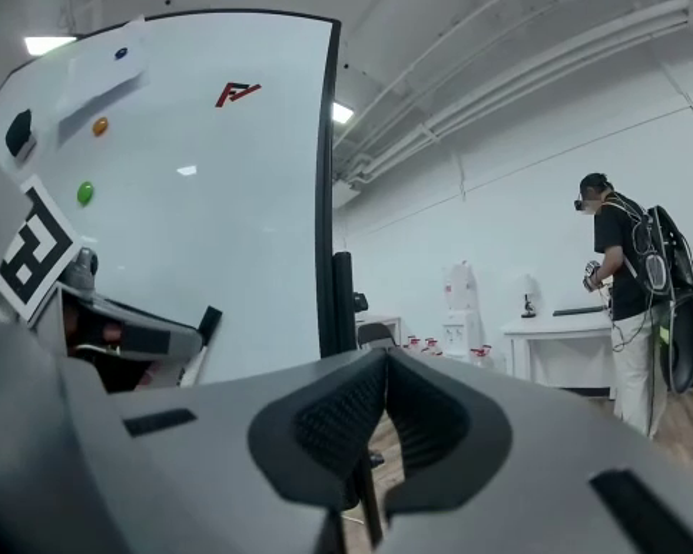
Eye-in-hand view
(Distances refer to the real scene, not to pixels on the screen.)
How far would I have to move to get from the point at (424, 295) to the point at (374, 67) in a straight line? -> about 299cm
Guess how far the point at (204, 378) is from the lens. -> about 22cm
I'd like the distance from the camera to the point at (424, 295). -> about 266cm
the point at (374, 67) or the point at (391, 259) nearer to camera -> the point at (374, 67)
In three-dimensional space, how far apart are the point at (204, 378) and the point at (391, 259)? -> about 309cm
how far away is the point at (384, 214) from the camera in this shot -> about 333cm
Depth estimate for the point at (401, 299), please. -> about 300cm
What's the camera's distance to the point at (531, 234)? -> about 154cm
